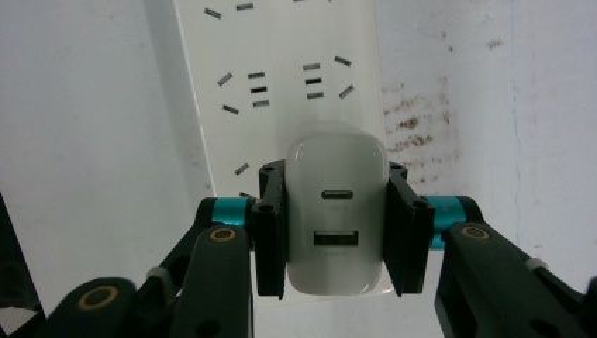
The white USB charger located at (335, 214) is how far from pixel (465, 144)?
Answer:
11.9cm
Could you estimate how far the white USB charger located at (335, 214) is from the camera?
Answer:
9.2cm
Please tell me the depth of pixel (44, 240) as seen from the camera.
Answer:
18.3cm
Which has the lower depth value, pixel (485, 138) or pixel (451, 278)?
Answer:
Pixel (451, 278)
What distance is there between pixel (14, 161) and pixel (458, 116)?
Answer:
25.2cm
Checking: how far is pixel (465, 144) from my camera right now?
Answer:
17.2cm
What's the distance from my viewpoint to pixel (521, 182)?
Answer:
17.7cm
